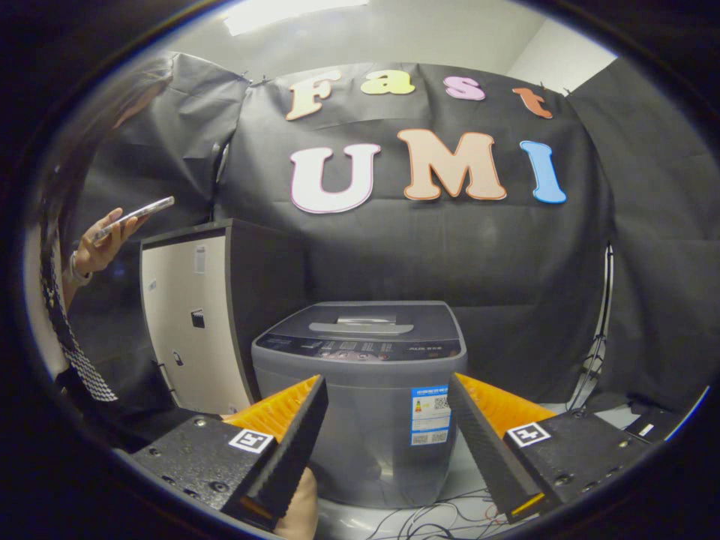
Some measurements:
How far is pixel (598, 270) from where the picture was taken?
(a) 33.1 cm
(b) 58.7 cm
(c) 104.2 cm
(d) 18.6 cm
(b) 58.7 cm
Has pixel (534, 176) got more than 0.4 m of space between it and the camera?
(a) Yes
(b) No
(a) Yes
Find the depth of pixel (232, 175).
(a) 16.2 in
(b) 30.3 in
(b) 30.3 in
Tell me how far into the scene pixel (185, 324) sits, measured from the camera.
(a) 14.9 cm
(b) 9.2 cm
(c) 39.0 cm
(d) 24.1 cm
(c) 39.0 cm
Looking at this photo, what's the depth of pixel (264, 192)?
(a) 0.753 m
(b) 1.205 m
(a) 0.753 m
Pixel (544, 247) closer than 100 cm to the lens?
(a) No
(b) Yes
(b) Yes
